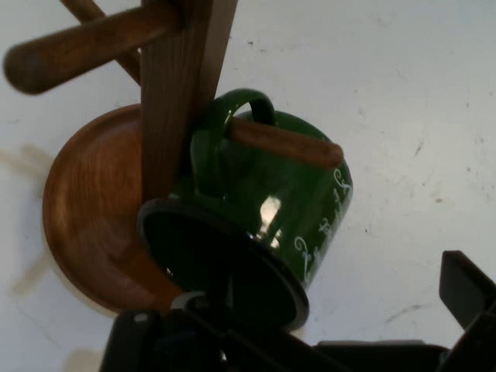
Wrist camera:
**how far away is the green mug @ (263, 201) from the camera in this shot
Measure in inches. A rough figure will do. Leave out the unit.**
8

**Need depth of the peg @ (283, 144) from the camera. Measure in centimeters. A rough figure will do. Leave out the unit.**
17

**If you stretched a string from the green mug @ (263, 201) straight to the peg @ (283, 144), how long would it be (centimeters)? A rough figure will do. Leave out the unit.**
3

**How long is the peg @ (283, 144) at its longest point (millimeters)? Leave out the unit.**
45

